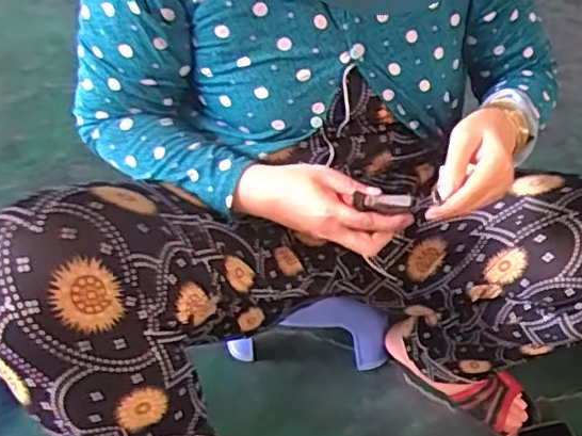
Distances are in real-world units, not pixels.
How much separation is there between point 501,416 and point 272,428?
0.320m

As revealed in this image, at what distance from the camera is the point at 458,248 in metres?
0.709

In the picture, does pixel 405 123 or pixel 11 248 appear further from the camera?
pixel 405 123

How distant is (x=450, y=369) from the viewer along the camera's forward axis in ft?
2.774

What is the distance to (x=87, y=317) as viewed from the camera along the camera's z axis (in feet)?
1.693

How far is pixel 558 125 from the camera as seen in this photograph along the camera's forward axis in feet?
4.779

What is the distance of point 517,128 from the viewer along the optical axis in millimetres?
648

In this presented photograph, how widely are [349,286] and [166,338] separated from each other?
312 millimetres

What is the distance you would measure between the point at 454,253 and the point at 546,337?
0.451 feet

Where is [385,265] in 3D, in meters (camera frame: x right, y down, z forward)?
(0.115, 0.058, 0.782)

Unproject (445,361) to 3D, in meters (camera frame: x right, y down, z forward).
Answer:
(0.204, 0.192, 0.840)

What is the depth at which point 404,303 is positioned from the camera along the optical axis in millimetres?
797

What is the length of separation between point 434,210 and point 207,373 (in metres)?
0.551

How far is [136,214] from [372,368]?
519mm

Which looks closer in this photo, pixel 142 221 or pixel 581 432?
pixel 142 221

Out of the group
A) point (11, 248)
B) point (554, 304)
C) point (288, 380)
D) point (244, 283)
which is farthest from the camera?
point (288, 380)

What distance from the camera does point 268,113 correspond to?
69.6 centimetres

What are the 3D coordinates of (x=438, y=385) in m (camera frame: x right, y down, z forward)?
(0.205, 0.234, 0.879)

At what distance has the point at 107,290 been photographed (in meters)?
0.522

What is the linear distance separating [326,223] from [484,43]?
299mm

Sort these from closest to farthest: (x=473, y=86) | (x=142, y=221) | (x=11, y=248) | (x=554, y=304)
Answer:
(x=11, y=248) < (x=142, y=221) < (x=554, y=304) < (x=473, y=86)

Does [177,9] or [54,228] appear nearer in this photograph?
[54,228]

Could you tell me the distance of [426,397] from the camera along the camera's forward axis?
0.936 meters
